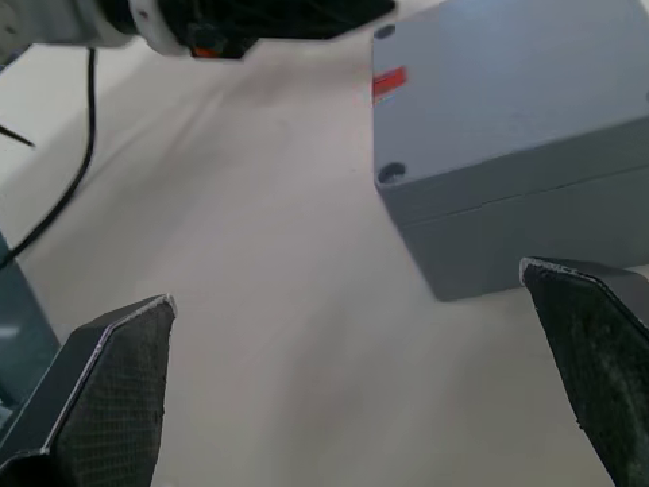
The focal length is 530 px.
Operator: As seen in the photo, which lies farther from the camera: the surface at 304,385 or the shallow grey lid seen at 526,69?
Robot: The surface at 304,385 is further.
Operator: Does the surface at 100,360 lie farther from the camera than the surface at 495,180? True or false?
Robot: false
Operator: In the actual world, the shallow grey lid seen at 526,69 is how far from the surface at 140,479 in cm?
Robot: It comes to 12.2 centimetres.
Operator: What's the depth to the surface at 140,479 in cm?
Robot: Looks like 7.8 centimetres.
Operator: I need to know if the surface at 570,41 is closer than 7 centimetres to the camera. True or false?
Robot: false
